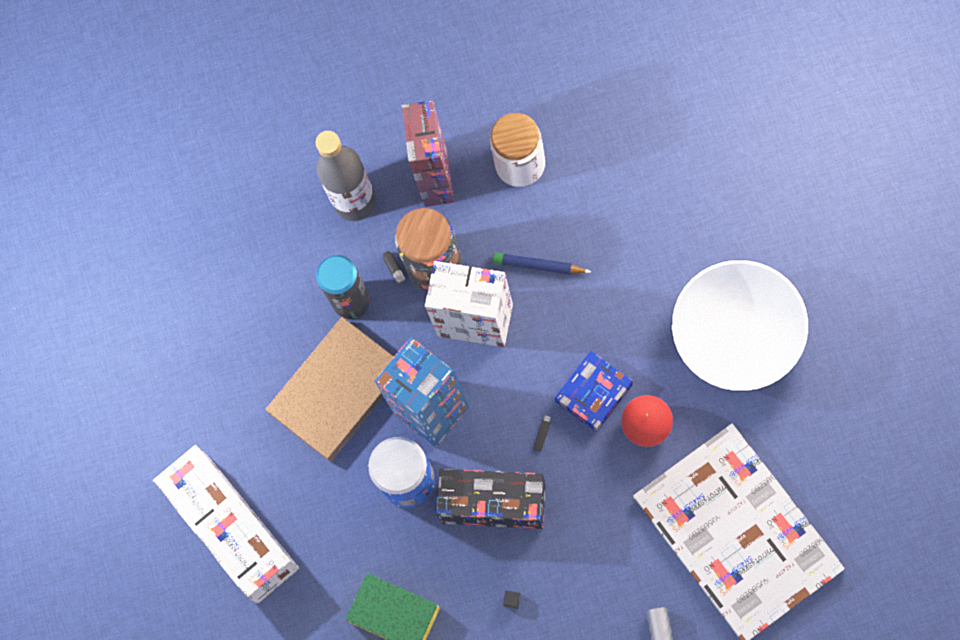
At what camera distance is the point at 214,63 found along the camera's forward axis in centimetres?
268.0

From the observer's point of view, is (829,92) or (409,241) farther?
(829,92)

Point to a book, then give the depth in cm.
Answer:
(738, 533), 242.8 cm

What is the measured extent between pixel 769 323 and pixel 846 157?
0.850ft

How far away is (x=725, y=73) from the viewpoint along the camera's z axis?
2.610m

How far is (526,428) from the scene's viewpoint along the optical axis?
2.503m

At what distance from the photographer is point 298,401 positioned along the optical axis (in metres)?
2.511

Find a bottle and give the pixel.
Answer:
(344, 178)

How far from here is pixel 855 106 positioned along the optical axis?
258.1 centimetres

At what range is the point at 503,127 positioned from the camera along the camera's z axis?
8.179 feet

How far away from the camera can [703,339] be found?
2508mm

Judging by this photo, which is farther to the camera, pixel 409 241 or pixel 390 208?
pixel 390 208

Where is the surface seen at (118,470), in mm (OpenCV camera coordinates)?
(-487, 203, 2536)

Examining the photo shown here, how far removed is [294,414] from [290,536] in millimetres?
161

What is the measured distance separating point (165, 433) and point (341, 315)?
0.286m

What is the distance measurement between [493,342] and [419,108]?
329mm

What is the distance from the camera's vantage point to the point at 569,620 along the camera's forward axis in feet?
7.979

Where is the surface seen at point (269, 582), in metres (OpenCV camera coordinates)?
(-0.271, 0.338, 2.426)
